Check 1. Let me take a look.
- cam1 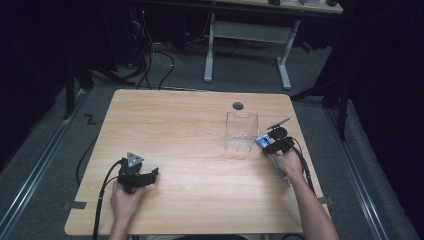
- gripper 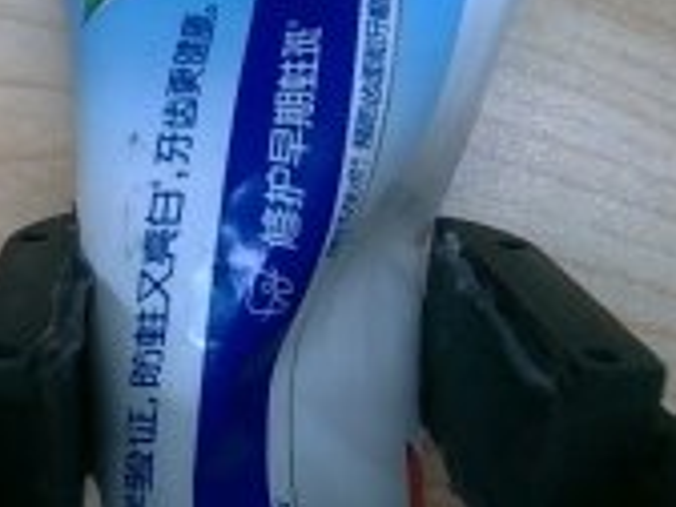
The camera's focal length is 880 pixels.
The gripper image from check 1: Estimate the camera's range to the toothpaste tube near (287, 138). ~0.075 m
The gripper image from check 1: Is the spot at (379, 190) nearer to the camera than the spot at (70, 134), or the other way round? The spot at (379, 190)
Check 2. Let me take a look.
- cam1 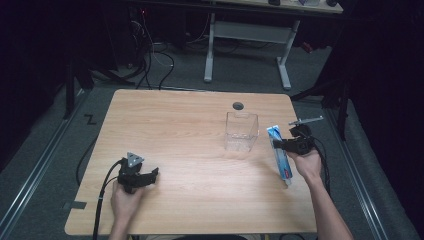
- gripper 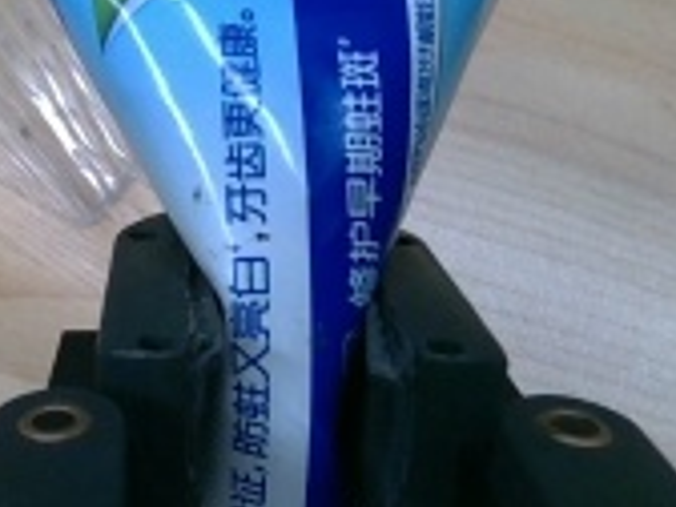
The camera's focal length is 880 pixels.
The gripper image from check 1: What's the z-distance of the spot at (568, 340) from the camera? ~0.073 m
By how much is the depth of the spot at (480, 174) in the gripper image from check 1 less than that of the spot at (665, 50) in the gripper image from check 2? 0.101 m
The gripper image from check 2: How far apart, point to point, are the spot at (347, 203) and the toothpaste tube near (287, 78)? ~0.013 m
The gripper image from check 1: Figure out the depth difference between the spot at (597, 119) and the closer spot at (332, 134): ~0.047 m
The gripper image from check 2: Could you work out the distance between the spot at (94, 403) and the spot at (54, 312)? ~0.137 m
